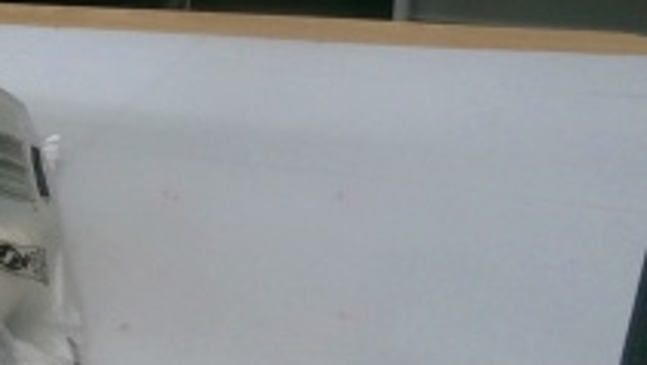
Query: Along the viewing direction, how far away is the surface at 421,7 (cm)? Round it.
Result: 173 centimetres
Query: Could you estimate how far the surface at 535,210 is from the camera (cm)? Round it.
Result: 27 centimetres
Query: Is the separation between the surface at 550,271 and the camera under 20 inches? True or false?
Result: true
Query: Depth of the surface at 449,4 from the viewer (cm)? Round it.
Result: 171 centimetres
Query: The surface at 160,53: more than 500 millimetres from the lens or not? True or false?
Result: false
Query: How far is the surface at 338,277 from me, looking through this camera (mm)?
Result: 231 millimetres
